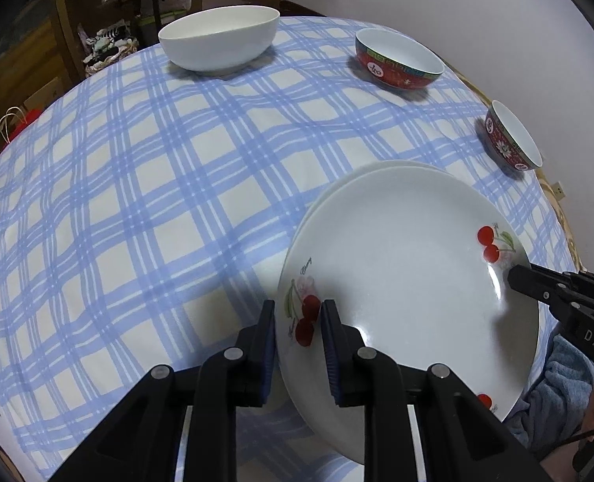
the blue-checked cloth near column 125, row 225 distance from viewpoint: 14 cm
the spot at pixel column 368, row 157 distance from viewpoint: 18 cm
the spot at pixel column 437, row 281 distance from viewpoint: 15 cm
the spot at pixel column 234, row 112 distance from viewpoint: 18 cm
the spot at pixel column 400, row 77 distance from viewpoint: 20 cm
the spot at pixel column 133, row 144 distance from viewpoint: 16 cm
